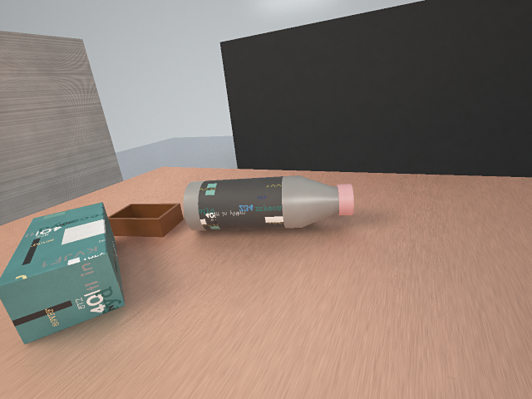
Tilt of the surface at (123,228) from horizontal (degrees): 90
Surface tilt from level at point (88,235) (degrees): 0
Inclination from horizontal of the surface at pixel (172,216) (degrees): 89
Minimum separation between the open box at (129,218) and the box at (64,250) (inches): 0.4
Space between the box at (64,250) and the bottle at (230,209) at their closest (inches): 2.6
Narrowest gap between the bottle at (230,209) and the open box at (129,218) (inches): 1.1
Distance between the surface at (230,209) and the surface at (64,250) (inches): 5.1
